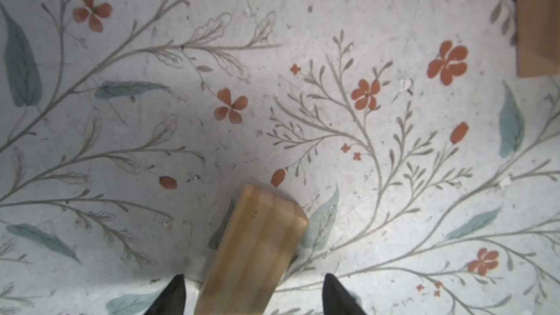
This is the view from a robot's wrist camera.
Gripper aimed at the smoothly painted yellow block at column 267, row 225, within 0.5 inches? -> no
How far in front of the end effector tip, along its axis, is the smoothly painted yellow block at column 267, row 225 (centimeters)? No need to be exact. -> 1
